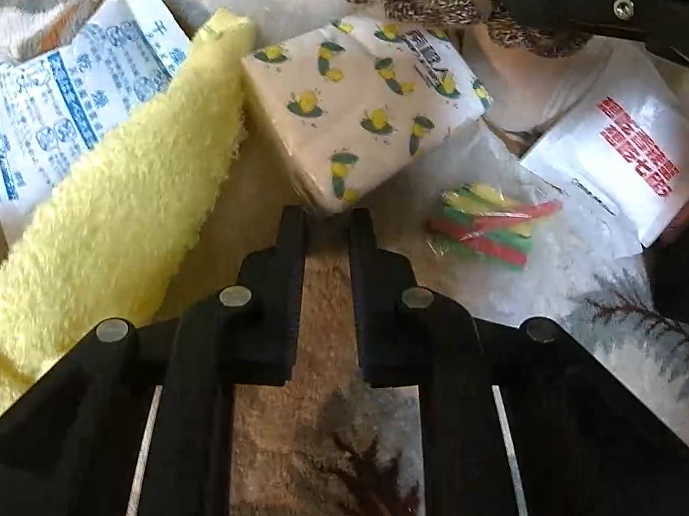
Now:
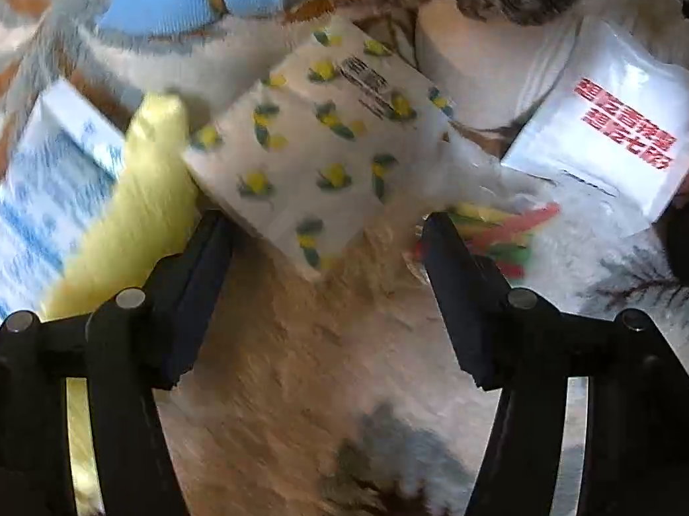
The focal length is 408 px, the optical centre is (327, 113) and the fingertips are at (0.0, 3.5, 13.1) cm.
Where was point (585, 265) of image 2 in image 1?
[580, 274]
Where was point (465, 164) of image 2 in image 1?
[489, 152]
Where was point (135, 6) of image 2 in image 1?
out of view
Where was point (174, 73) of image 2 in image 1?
[244, 5]
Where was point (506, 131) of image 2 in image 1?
[526, 136]
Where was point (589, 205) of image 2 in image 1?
[590, 223]
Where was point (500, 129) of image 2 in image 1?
[522, 133]
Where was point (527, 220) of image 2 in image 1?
[534, 211]
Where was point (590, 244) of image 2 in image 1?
[588, 256]
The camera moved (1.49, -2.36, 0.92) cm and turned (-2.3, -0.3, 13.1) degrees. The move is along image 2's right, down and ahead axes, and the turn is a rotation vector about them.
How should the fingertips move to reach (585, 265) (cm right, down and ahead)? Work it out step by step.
Match in image 1: (580, 274)
Lens distortion: too large to triangulate
Estimated depth: about 11.4 cm
Right of the camera: about 9.0 cm
Down from the camera: about 5.3 cm
From the fingertips = (right, down, depth) - fingertips = (9.0, 5.3, 11.4) - (0.0, 3.5, 13.1) = (9.0, 1.8, -1.7) cm
Between the fingers? no
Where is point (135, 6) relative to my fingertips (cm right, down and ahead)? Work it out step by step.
Match in image 1: out of view, so can't triangulate
Estimated depth: about 11.3 cm
Right of the camera: about -5.9 cm
Down from the camera: about -3.3 cm
From the fingertips = (right, down, depth) - fingertips = (-5.9, -3.3, 11.3) - (0.0, 3.5, 13.1) = (-5.9, -6.8, -1.8) cm
Between the fingers? no
